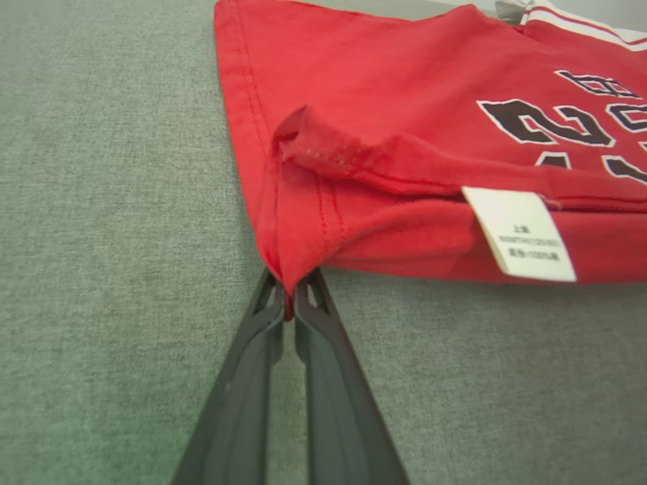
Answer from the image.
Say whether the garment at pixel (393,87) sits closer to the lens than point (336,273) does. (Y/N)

N

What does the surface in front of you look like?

It is a flat, grey-green surface with a fabric-like texture.

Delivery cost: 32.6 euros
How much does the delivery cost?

The delivery costs 32.6 euros.

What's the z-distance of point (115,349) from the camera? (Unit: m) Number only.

0.095

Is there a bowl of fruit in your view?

No, there is no bowl of fruit in view.

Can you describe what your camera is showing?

Dark gripper jaws are pinching the edge of a red garment with black-and-white lettering and a white label, lying on a grey-green surface.

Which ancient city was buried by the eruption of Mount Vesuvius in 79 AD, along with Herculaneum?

Pompeii was buried by that eruption.

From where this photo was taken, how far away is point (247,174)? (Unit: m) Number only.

0.125

